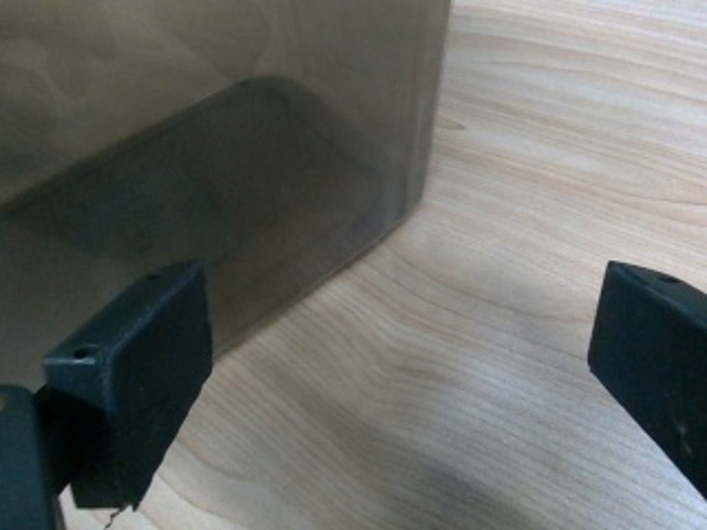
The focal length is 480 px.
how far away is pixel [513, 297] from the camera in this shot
about 0.152 meters

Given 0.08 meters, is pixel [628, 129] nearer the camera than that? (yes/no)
no

